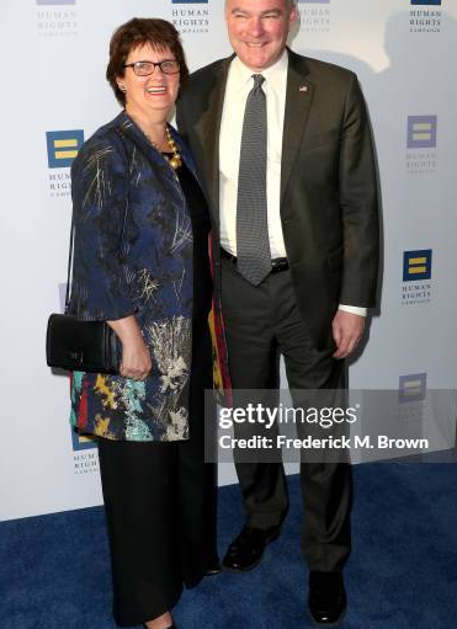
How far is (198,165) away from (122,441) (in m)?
0.96

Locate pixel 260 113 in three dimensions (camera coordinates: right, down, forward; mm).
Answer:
(107, -671, 2278)

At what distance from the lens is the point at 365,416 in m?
3.52

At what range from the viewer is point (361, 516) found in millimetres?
3071

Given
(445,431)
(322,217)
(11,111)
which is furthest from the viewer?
(445,431)

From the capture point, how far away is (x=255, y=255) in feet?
7.66

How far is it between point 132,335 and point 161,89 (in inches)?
29.0

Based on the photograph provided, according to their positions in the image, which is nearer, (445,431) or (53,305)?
(53,305)

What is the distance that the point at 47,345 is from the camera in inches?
82.3

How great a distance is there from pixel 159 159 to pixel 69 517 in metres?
1.89

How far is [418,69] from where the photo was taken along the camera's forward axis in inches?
121

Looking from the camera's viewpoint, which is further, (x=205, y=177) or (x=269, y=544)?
(x=269, y=544)

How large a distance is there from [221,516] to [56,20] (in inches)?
87.4

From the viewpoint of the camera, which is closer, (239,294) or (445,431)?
(239,294)

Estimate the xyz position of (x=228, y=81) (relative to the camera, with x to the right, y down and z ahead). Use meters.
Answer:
(0.00, -0.82, 2.39)

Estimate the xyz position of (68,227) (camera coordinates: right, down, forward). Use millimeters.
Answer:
(-681, -372, 2920)

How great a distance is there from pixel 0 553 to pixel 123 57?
2088mm

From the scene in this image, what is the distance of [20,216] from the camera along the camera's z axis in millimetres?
2850

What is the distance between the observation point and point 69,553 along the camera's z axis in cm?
290

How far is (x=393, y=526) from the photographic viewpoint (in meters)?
2.99

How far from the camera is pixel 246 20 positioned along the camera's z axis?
219 centimetres

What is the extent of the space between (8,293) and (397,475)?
6.66 ft

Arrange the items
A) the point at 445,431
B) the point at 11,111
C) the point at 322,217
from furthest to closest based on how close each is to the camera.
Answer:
the point at 445,431
the point at 11,111
the point at 322,217
